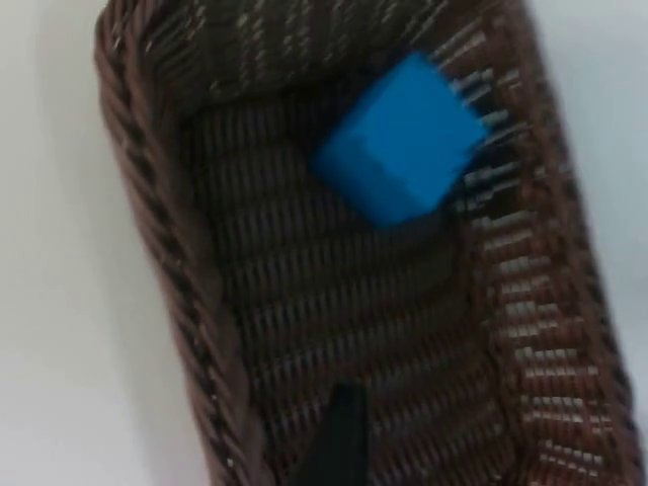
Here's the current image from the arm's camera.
> the depth at the spot at x=326, y=32?
28.4 centimetres
> Distance of the basket @ x=218, y=335 relative to the spot at x=300, y=440?
8.7 centimetres
> depth from camera for the spot at x=78, y=138
28.5 centimetres
